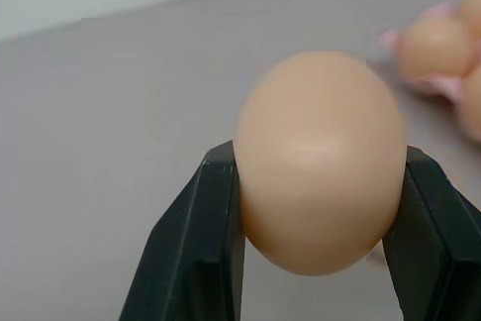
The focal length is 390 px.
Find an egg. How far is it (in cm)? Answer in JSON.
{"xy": [321, 149], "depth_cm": 7.2}
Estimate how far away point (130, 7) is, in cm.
28.0
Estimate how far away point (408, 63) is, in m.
0.207
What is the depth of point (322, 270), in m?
0.080
